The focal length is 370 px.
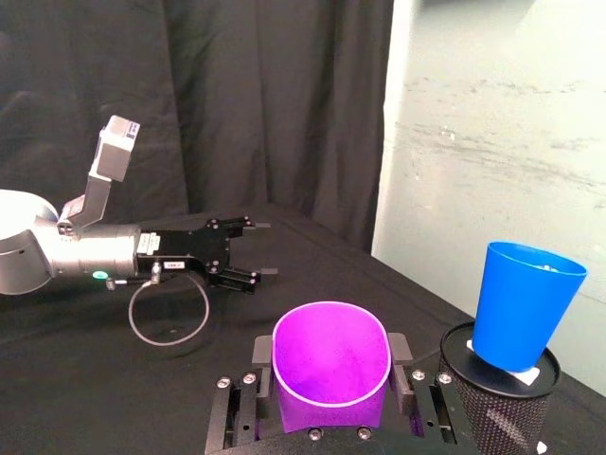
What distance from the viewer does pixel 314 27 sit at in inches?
32.02

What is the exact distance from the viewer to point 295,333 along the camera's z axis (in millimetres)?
167

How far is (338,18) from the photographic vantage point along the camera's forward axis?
0.827m

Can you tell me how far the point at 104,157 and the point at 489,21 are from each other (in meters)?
0.730

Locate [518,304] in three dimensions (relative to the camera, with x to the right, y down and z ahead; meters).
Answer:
(0.145, 0.051, 0.248)

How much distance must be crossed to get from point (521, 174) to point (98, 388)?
747 mm

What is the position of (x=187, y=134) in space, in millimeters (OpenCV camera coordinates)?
(-244, -201, 794)

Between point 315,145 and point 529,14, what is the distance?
490 mm

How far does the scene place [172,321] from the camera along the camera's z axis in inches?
18.79

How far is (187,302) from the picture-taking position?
1.697 feet

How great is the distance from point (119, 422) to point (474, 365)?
0.312 metres

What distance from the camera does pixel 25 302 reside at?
0.510 meters

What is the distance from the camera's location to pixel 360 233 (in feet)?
3.377

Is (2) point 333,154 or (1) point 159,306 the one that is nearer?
(1) point 159,306

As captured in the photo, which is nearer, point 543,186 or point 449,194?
point 543,186

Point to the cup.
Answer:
(330,373)

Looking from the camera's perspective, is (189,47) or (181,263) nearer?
(181,263)

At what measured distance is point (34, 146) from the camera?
0.685 metres
